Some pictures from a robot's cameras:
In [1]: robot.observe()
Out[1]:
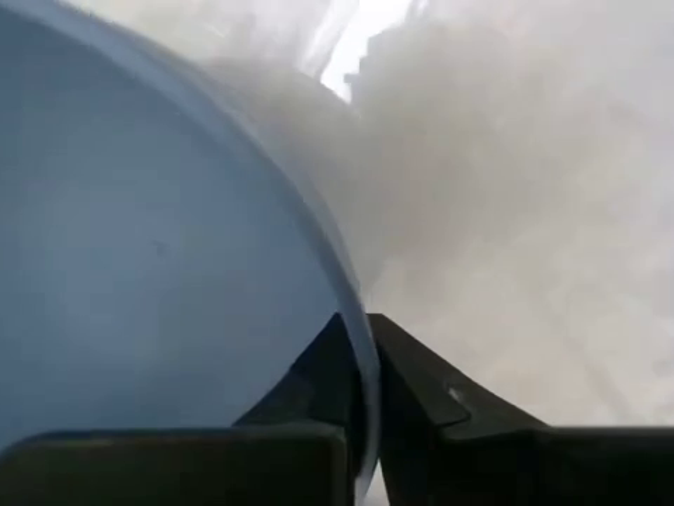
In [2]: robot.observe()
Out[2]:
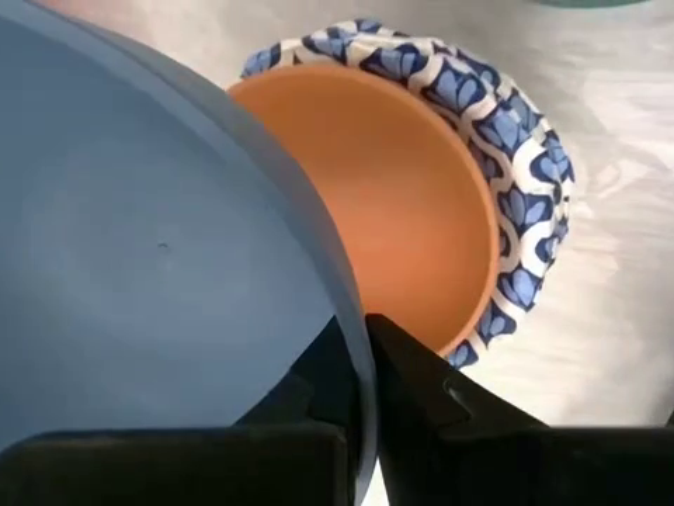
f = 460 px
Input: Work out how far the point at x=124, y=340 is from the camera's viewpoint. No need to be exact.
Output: 5 in
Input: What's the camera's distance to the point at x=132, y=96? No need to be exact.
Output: 4 in
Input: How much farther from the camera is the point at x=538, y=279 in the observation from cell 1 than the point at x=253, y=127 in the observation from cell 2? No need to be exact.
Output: 3 in
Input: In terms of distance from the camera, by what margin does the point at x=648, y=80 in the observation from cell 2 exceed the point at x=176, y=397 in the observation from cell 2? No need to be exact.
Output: 4 in
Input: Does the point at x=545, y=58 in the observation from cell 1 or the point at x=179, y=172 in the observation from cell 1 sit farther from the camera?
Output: the point at x=545, y=58 in the observation from cell 1
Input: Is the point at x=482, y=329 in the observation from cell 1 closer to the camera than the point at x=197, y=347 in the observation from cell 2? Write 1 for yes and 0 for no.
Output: 0
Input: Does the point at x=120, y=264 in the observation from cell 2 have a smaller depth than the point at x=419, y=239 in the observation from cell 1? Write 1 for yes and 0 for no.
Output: 1
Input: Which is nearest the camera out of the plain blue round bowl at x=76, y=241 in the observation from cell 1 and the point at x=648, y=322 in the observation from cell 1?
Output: the plain blue round bowl at x=76, y=241 in the observation from cell 1
